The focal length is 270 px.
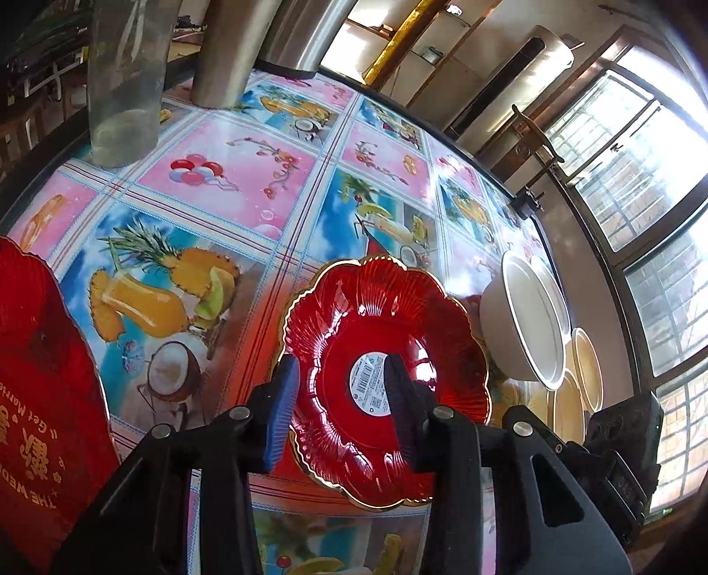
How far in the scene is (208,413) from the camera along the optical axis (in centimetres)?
11.9

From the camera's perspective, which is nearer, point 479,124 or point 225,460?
point 225,460

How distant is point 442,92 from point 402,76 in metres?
0.338

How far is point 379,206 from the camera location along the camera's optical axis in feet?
0.850

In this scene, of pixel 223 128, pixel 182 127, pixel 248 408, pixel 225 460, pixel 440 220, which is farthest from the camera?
pixel 440 220

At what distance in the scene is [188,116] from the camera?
8.10 inches

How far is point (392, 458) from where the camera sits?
0.146 m

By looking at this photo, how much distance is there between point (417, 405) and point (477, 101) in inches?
84.78

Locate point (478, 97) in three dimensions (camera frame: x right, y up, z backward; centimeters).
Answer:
(99.0, 138.4, -140.3)

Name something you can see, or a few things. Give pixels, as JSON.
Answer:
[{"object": "barred window", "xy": [642, 186]}]

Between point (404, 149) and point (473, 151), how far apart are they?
1.634 m

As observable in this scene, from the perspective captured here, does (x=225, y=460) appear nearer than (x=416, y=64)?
Yes

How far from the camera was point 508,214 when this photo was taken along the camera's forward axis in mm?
486

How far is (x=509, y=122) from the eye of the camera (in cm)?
120.8

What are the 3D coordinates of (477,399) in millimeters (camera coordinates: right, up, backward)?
(102, -81, -172)

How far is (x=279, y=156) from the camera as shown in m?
0.232

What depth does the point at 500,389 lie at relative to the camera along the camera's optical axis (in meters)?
0.226

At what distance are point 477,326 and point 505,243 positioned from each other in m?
0.231
